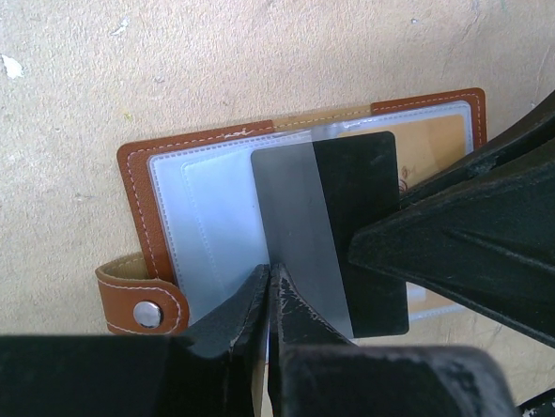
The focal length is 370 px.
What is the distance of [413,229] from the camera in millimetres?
125

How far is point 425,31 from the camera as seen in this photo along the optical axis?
15.7cm

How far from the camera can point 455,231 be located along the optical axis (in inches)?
4.68

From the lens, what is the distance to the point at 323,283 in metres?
0.151

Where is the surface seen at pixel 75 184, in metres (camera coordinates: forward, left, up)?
(0.132, 0.072, 0.009)

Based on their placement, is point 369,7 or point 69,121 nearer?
point 69,121

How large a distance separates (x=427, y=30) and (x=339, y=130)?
62 millimetres

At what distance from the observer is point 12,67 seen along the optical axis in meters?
0.121

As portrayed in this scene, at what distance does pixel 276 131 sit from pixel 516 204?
8.6 cm

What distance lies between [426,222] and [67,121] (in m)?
0.128

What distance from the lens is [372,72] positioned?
0.153m

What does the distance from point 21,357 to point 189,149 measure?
0.111m

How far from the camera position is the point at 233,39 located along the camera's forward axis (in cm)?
13.7

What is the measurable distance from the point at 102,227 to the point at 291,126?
0.081 m

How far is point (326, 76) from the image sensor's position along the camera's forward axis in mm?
149

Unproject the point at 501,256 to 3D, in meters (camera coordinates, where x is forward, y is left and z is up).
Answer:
(0.116, -0.073, -0.016)

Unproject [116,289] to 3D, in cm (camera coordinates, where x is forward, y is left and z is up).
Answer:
(12.5, 5.5, -2.8)

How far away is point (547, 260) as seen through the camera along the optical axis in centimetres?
10.9

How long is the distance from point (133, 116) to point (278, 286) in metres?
0.080

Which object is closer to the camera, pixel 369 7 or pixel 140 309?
pixel 140 309

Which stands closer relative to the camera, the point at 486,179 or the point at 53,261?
the point at 486,179
